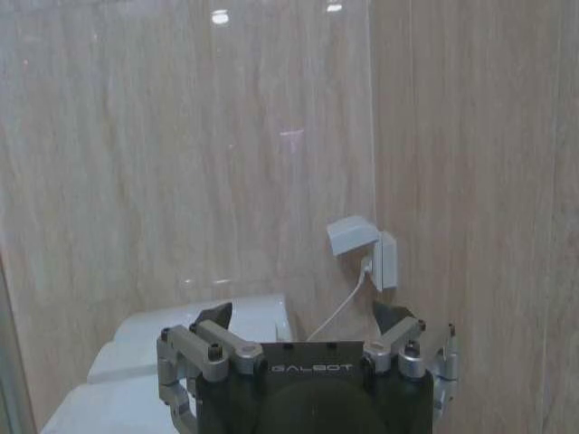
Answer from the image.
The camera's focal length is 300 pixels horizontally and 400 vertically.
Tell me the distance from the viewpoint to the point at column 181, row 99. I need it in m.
Roughly 0.779 meters
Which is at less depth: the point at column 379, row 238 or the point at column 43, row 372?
The point at column 379, row 238
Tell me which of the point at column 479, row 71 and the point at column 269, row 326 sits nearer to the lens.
The point at column 479, row 71
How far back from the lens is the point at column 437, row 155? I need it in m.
Roughly 0.506 meters
